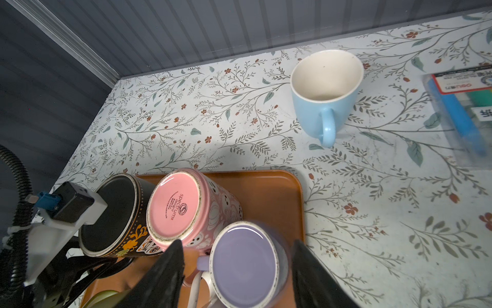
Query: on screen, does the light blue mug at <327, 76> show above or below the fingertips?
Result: above
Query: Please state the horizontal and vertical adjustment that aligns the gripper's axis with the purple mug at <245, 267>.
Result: right: 9 mm and down: 87 mm
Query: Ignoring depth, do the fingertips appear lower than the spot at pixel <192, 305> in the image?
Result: no
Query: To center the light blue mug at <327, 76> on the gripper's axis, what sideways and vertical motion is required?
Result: right: 136 mm and up: 64 mm
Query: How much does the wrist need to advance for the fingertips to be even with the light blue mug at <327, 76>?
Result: 210 mm
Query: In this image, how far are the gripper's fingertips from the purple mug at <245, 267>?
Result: 97 mm
